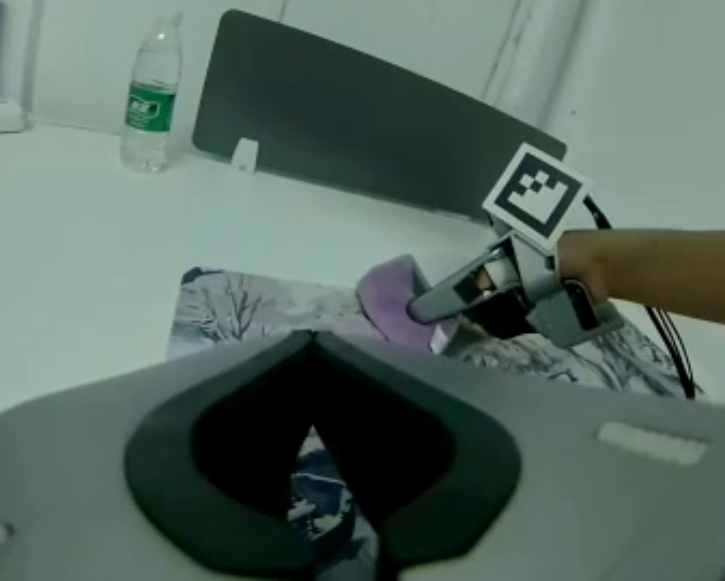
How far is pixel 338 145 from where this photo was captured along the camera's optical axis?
521mm

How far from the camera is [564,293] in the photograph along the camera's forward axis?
0.253 metres

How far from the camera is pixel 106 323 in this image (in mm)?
203

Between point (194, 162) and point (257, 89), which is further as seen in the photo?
point (194, 162)

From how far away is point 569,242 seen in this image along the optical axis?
249mm

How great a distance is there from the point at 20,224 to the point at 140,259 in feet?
0.422

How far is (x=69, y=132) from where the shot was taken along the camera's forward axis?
34.7 cm

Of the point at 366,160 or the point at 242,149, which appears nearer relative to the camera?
the point at 242,149

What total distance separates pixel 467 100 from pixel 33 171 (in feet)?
2.308

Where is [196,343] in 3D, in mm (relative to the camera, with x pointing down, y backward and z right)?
(45, -233, -121)

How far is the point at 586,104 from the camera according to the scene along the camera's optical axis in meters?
0.675

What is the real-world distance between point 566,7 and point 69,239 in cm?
110.4

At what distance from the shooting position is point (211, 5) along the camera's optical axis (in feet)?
1.223

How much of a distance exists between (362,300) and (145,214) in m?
0.259

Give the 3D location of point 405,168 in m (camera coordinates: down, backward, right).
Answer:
(-0.228, -0.595, 0.088)

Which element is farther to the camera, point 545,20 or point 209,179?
point 545,20

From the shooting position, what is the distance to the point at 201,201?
1.236ft
